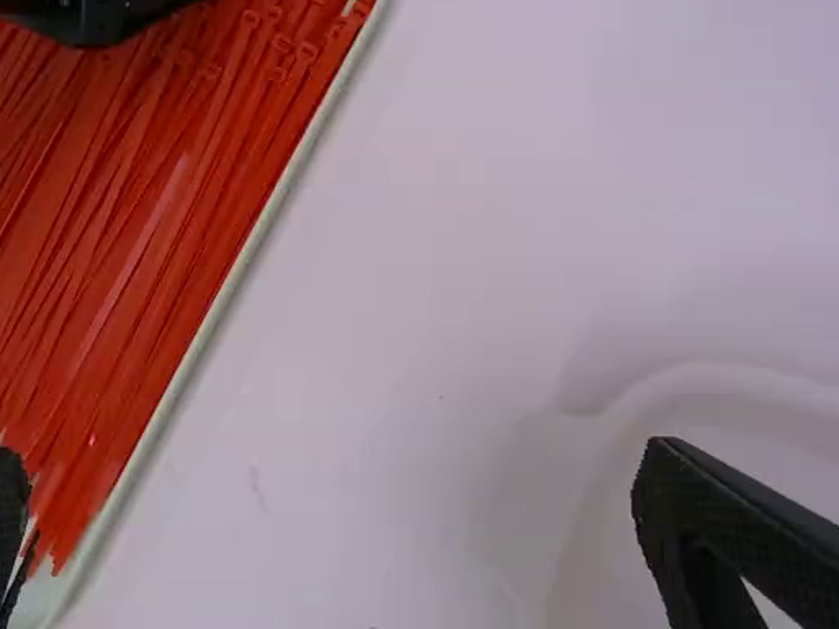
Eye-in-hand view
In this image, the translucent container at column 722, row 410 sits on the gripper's right.
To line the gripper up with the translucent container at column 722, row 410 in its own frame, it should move 13.7 cm right and 7.8 cm down.
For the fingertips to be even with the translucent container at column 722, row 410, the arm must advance 10.6 cm.
